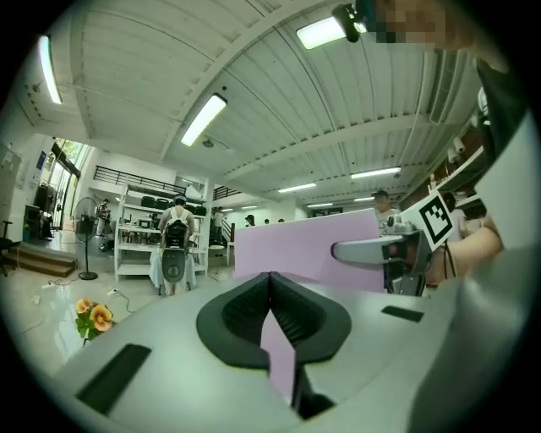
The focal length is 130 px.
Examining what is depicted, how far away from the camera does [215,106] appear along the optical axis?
3.856 feet

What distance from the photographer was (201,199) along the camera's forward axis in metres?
3.07

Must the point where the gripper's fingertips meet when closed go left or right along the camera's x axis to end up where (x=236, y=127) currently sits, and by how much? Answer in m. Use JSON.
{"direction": "left", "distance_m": 0.570}

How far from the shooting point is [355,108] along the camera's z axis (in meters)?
1.36

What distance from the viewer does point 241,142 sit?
2395mm

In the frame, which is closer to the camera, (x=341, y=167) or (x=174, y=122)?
(x=174, y=122)

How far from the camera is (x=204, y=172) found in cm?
342.2

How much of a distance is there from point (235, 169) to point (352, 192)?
4.45m

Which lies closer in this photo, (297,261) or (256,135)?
(297,261)

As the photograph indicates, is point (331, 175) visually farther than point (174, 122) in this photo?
Yes

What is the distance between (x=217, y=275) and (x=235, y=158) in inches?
115.11

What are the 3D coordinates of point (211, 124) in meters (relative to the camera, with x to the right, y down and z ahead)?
(-0.983, -1.522, 1.864)

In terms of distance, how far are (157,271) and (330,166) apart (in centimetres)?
426.2

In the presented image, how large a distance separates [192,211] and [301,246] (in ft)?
10.32

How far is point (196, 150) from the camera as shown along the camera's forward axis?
8.450 feet

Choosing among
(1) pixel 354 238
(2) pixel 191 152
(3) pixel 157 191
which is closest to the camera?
(1) pixel 354 238

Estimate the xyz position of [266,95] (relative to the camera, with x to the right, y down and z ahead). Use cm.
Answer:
(-1.9, -157.9, 137.9)

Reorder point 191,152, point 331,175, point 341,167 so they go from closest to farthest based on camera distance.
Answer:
point 191,152
point 341,167
point 331,175

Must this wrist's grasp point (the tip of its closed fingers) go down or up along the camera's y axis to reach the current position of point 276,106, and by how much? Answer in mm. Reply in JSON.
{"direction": "up", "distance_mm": 1600}

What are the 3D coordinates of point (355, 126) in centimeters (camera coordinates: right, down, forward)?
(146.6, -143.5, 165.1)

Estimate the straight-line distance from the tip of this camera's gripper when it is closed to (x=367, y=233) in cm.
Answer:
14.6

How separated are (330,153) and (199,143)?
2.90 meters

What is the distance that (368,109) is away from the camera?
4.292ft

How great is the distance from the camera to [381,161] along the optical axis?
2454 millimetres

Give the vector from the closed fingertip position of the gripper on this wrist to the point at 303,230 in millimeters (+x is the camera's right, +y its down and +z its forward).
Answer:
(45, -25, 77)

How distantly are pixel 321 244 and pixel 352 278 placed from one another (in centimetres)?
6.7

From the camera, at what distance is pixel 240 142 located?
2.40m
